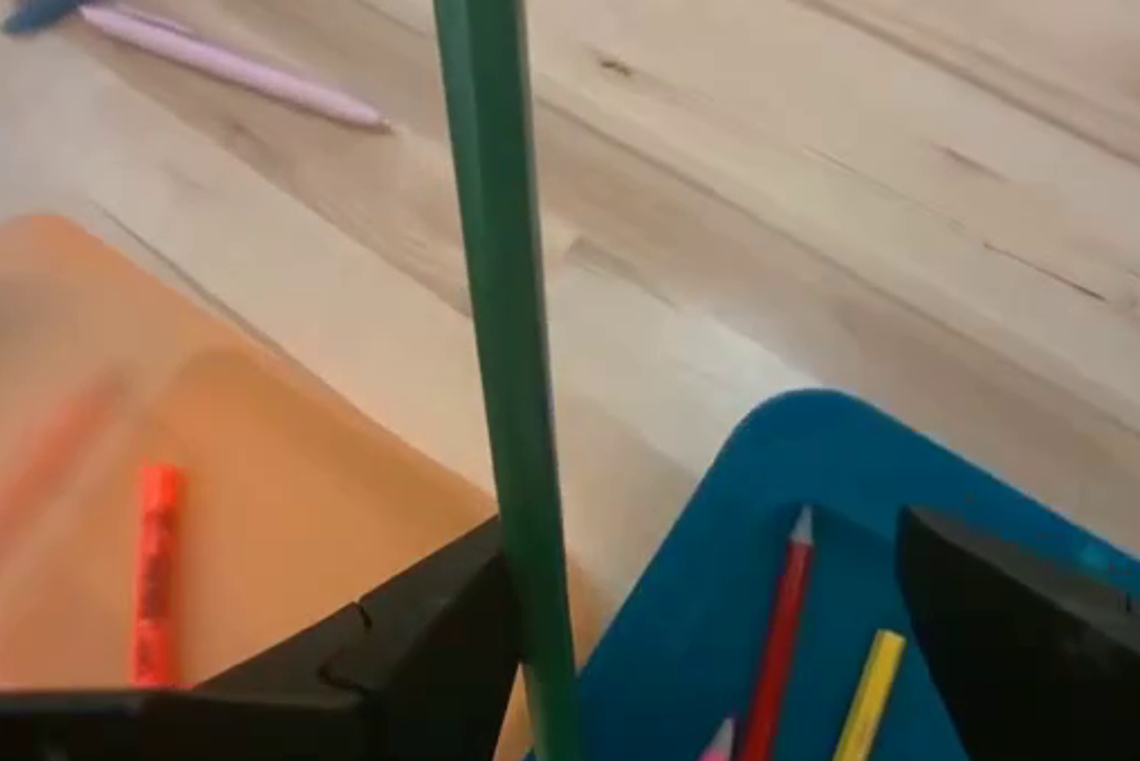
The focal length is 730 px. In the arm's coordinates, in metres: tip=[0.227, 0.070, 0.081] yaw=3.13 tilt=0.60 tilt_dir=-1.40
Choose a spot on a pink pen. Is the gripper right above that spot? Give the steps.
Pink pen: pixel (238, 63)
Where the gripper would land: (725, 555)
Gap right in the image ~ -0.179 m
Gap up in the image ~ 0.181 m
Image right, in the arm's axes = (cos(yaw), sin(yaw)) = (cos(3.13), sin(3.13)) = (-1.000, 0.012)
Image up, in the arm's axes = (-sin(yaw), cos(yaw)) = (-0.012, -1.000)
Move = gap right * image right + gap up * image up = -0.179 * (-1.000, 0.012) + 0.181 * (-0.012, -1.000) = (0.177, -0.183) m
Goal = tip + move = (0.227, 0.070) + (0.177, -0.183) = (0.404, -0.113) m
Distance to move = sqrt(0.177**2 + (-0.183)**2) = 0.255 m
Lined up (within 0.02 m)? 0.255 >= 0.02, so no
